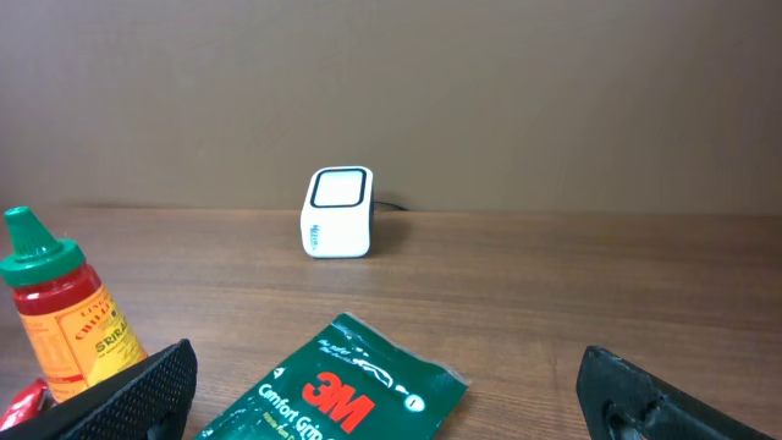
If the camera's axes are x right, y down, z forward, what are the coordinates of the bottle relative to the camera, in centimetres? -19.8, 7.5, 25.3
How far is the white barcode scanner from the closed-fingertip point along each camera axis (x right, y down, z forward)? Report x, y, z in centimetres, measured from the fingertips. -6.5, -5.6, 42.9
